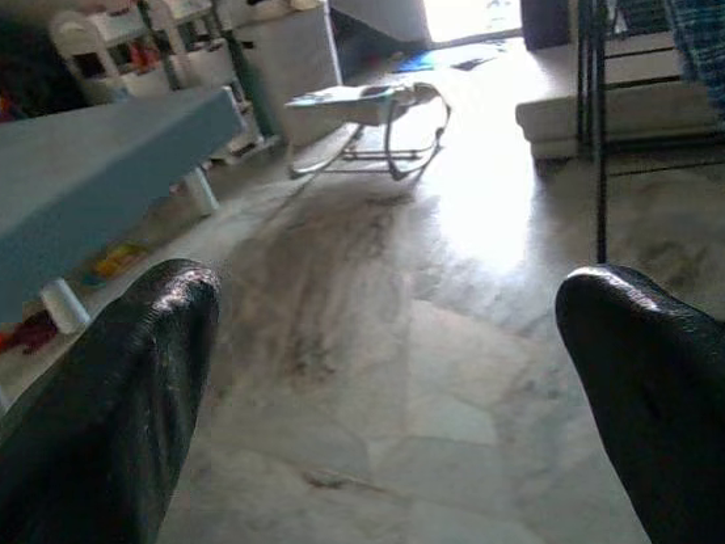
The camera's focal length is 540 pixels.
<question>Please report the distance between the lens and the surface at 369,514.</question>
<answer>883 millimetres.</answer>
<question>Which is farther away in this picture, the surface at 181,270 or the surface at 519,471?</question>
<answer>The surface at 519,471.</answer>
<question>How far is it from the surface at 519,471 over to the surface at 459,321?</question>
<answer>387 millimetres.</answer>
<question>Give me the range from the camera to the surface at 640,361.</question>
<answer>76 millimetres.</answer>
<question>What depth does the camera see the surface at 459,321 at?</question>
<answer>1202 millimetres.</answer>
